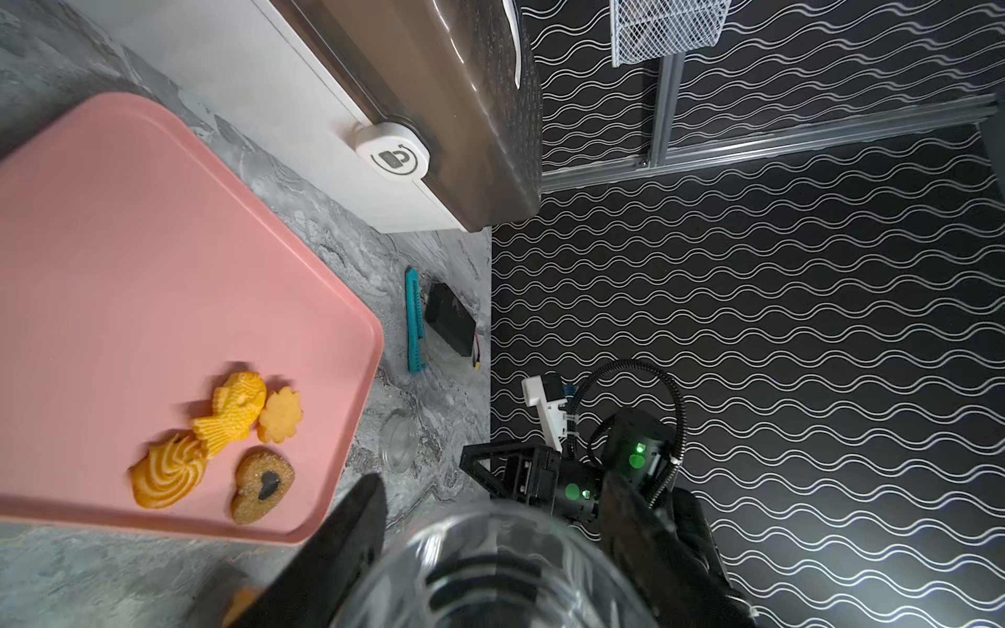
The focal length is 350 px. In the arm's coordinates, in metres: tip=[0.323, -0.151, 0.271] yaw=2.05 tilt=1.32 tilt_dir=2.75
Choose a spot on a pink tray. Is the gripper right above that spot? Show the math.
Pink tray: pixel (158, 282)
Going straight down, the gripper lands at: (9, 443)
Offset right in the image ≈ 0.046 m
Offset up in the image ≈ 0.088 m
Image right, in the arm's axes = (cos(yaw), sin(yaw)) = (cos(2.05), sin(2.05)) = (-0.461, 0.887)
Image up, in the arm's axes = (-sin(yaw), cos(yaw)) = (-0.887, -0.461)
Move = offset right × image right + offset up × image up = 0.046 × (-0.461, 0.887) + 0.088 × (-0.887, -0.461) = (-0.099, 0.000) m
New position = tip + move = (0.323, -0.151) + (-0.099, 0.000) = (0.224, -0.151) m
Length of the move = √((-0.099)² + 0.000²) = 0.099 m
Lined up (within 0.02 m)? 0.099 ≥ 0.02, so no
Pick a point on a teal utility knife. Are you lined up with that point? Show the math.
Teal utility knife: pixel (413, 302)
Going straight down, the gripper lands at: (9, 443)
Offset right in the image ≈ 0.341 m
Offset up in the image ≈ 0.131 m
Image right, in the arm's axes = (cos(yaw), sin(yaw)) = (cos(2.05), sin(2.05)) = (-0.461, 0.887)
Image up, in the arm's axes = (-sin(yaw), cos(yaw)) = (-0.887, -0.461)
Move = offset right × image right + offset up × image up = 0.341 × (-0.461, 0.887) + 0.131 × (-0.887, -0.461) = (-0.273, 0.242) m
New position = tip + move = (0.323, -0.151) + (-0.273, 0.242) = (0.050, 0.091) m
Length of the move = √((-0.273)² + 0.242²) = 0.365 m
Lined up (within 0.02 m)? 0.365 ≥ 0.02, so no
